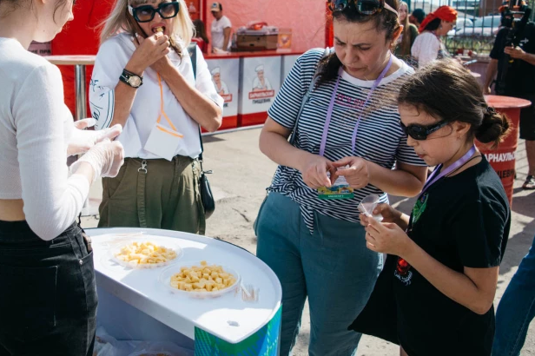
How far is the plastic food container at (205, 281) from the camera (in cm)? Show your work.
Endpoints: (162, 278), (239, 278)
Physical size ≈ 24.9 cm
Size in the image = 239 − 162 = 77 px
Focal length ≈ 570 px
Depth = focal length × physical size / size in the image = 570 × 24.9 / 77 = 184.3 cm
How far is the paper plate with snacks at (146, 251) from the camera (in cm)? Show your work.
Endpoints: (112, 253), (180, 253)
Physical size ≈ 24.7 cm
Size in the image = 180 − 112 = 68 px
Depth = focal length × physical size / size in the image = 570 × 24.7 / 68 = 207.0 cm
